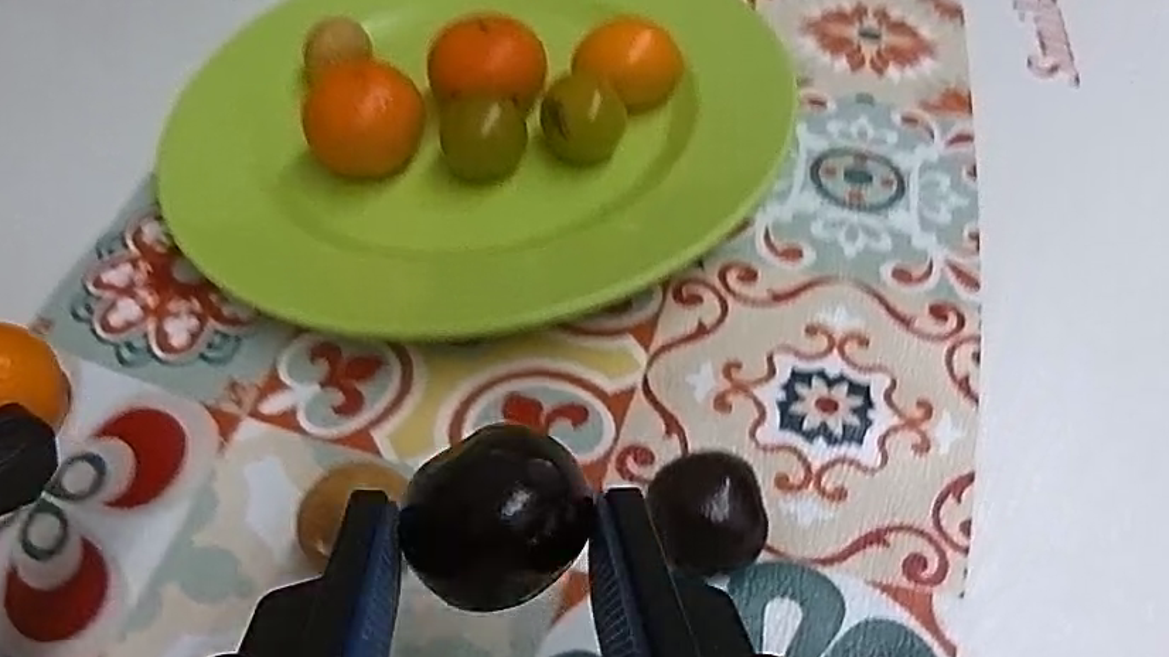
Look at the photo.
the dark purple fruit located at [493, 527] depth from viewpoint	0.115m.
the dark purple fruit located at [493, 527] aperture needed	0.028m.
